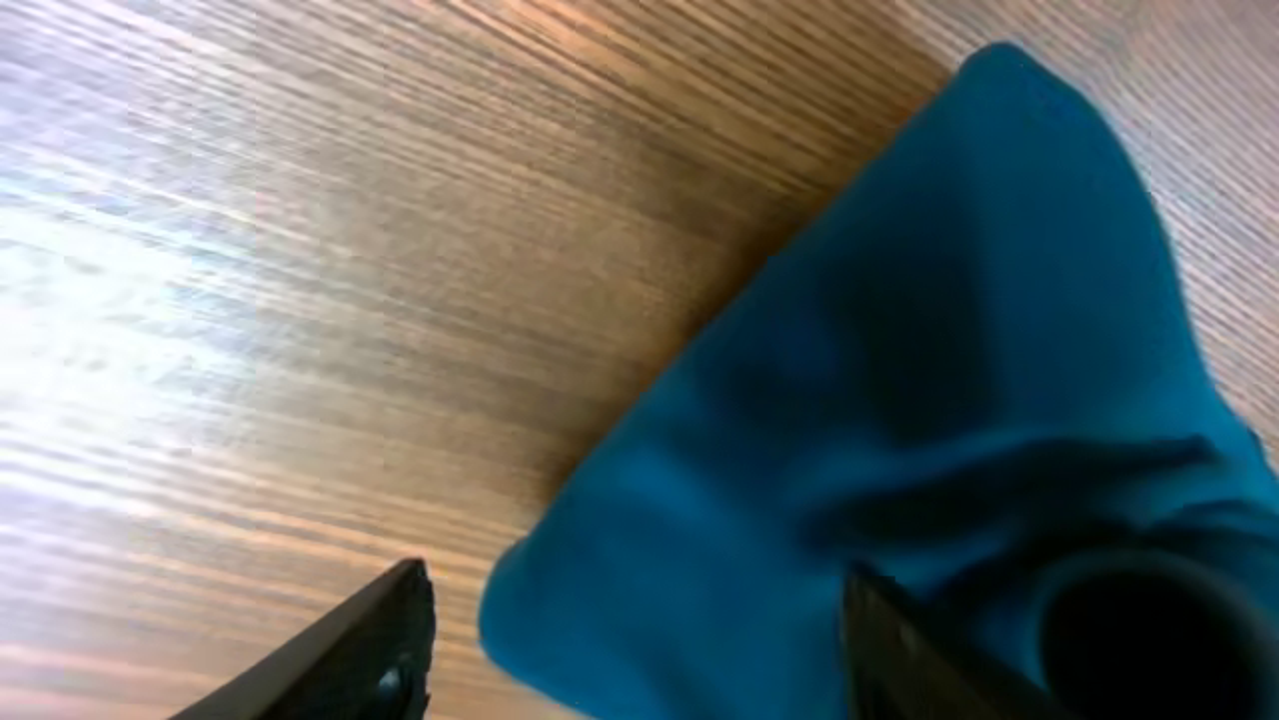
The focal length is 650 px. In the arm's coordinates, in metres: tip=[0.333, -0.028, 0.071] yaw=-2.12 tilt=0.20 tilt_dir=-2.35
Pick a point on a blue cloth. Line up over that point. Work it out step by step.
Blue cloth: at (944, 399)
Spot straight below the gripper: (575, 339)
Offset right in the picture ≈ 0.108 m
Offset up in the picture ≈ -0.024 m
Picture right, in the arm's axes = (cos(yaw), sin(yaw)) = (cos(-2.12), sin(-2.12)) = (-0.522, -0.853)
Picture up, in the arm's axes = (-sin(yaw), cos(yaw)) = (0.853, -0.522)
Move = offset right × picture right + offset up × picture up = 0.108 × (-0.522, -0.853) + (-0.024) × (0.853, -0.522) = (-0.077, -0.080) m
Goal = tip + move = (0.333, -0.028) + (-0.077, -0.080) = (0.256, -0.108) m
Distance to move = √((-0.077)² + (-0.080)²) = 0.111 m
Lined up to begin with (within 0.02 m)? 0.111 ≥ 0.02, so no
